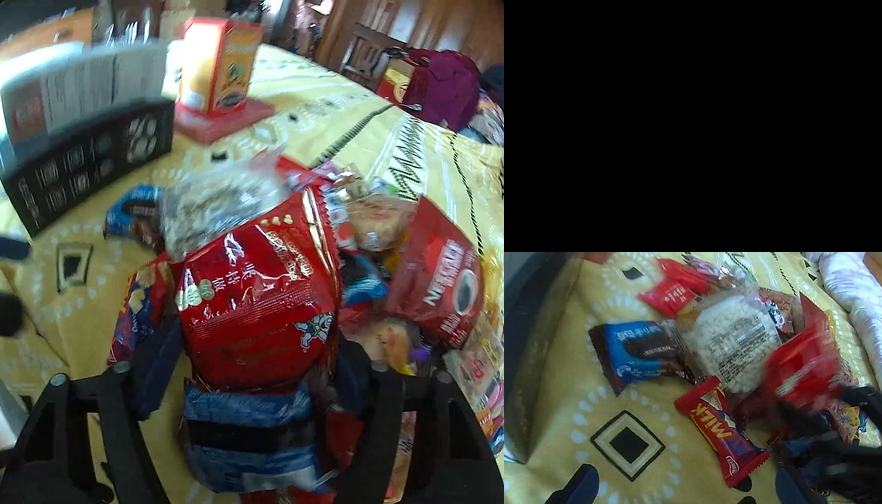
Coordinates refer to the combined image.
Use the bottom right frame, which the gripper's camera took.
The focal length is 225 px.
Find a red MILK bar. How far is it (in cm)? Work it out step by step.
Location: (722, 429)
Endpoints: (693, 389), (751, 473)
Size in the image = √((751 − 693)² + (473 − 389)²) = 102 px
Actual size ≈ 8.0 cm
Depth = focal length × actual size / size in the image = 225 × 8.0 / 102 = 17.6 cm
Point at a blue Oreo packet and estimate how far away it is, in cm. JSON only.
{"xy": [640, 355], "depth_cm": 15.7}
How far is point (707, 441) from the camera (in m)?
0.17
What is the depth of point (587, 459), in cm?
12.4
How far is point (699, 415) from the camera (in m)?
0.17
